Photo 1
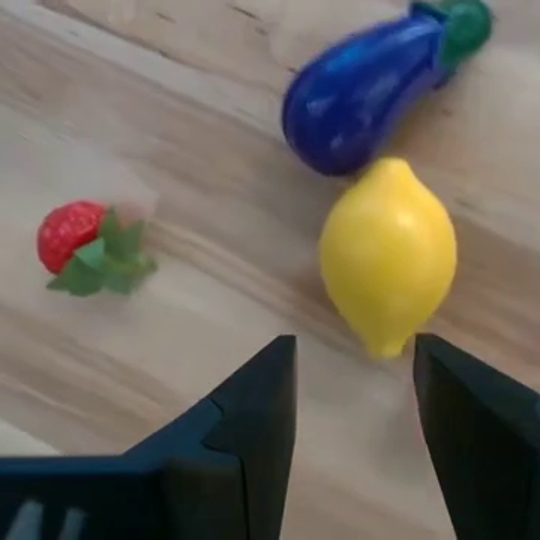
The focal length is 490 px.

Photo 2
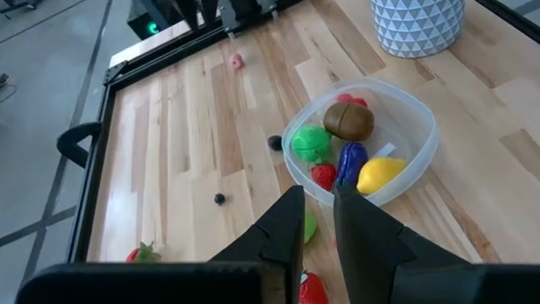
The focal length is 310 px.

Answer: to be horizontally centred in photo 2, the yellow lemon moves left.
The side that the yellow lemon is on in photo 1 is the right.
